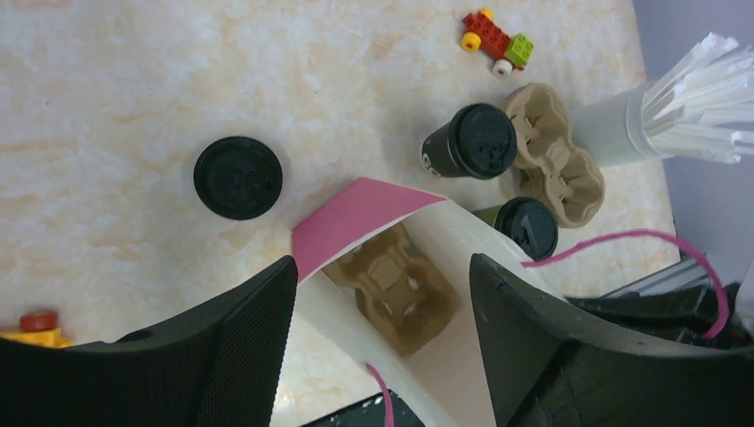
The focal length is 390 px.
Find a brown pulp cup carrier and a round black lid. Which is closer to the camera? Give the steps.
Brown pulp cup carrier: at (564, 182), depth ≈ 59.8 cm
Round black lid: at (488, 149), depth ≈ 44.4 cm
Depths: 44.4 < 59.8
Closer to the camera: round black lid
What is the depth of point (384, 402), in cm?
50.7
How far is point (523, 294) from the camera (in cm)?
10.2
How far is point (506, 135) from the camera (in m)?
0.452
